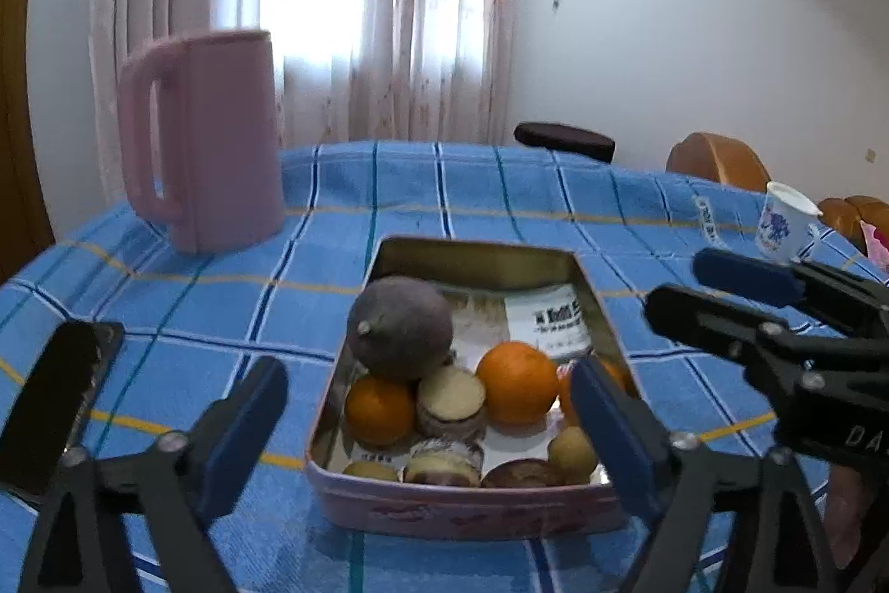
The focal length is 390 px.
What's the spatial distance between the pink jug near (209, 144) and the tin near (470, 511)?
I'd say 34.2 centimetres.

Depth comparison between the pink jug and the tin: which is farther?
The pink jug is more distant.

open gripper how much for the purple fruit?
Maybe 4.9 centimetres.

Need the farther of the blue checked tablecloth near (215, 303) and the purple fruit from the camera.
Looks like the blue checked tablecloth.

